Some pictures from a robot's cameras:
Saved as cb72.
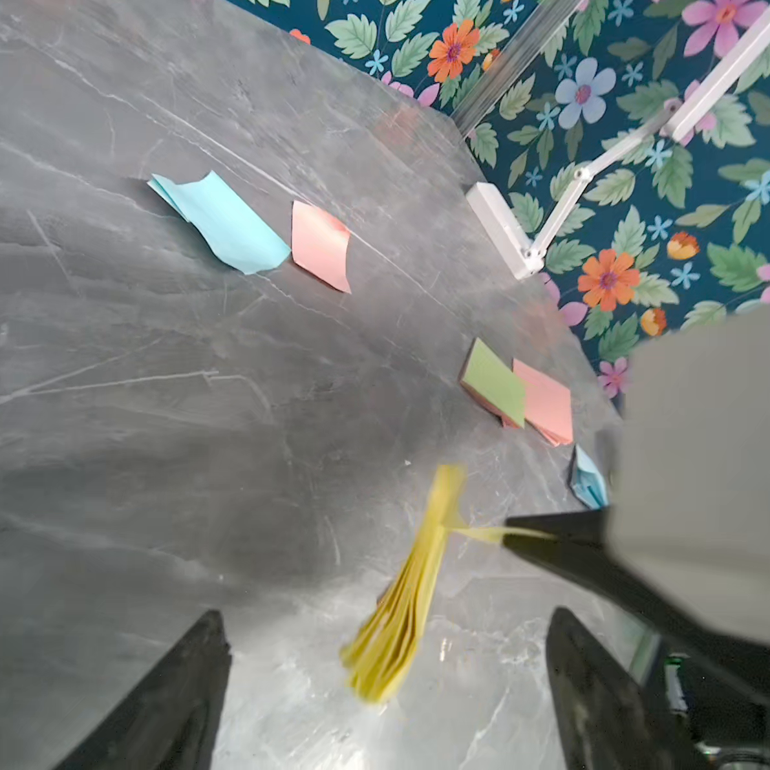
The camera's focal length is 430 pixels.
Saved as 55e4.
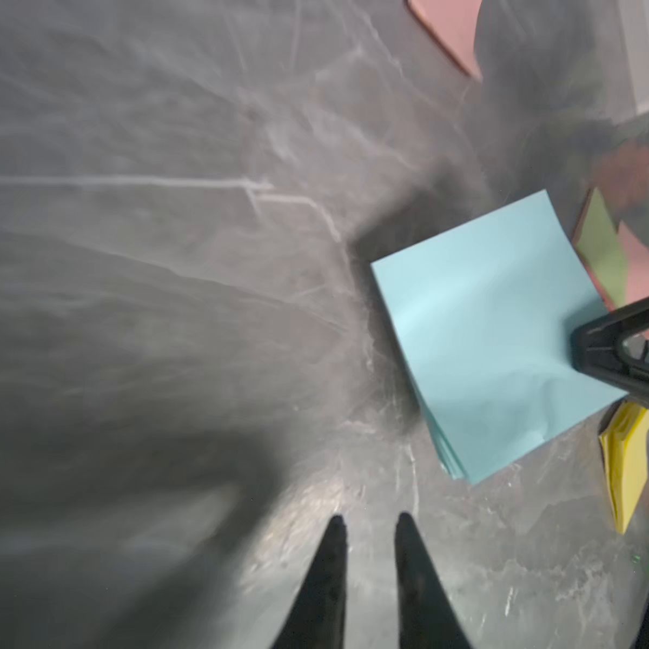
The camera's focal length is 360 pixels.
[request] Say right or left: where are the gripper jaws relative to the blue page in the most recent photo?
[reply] left
